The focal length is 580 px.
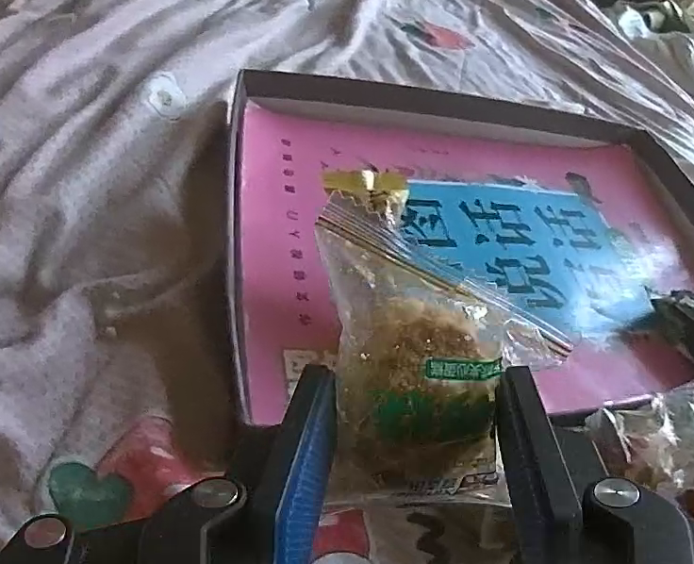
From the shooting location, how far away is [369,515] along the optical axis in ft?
0.628

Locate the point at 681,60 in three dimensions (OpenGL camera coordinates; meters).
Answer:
(0.823, 0.545, -1.200)

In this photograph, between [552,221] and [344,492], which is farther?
[552,221]

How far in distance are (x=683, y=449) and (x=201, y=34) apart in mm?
390

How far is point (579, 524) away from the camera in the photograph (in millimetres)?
71

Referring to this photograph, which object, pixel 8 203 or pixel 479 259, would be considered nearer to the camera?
pixel 8 203

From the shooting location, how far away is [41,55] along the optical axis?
31.2 cm

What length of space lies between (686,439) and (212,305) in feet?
0.634

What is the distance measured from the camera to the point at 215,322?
225 millimetres

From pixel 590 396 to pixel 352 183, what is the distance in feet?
0.478

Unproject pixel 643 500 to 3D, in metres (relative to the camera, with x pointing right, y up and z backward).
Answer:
(0.040, -0.031, -0.069)

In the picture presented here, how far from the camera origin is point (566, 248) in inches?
12.47

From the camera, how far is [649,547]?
6.0 cm

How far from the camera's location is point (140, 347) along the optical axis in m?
0.214

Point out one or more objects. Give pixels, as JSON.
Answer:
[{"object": "clear packet", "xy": [410, 341]}]

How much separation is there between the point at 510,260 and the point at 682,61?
127.3 cm

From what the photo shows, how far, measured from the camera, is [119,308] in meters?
0.223

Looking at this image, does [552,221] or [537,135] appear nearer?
[552,221]
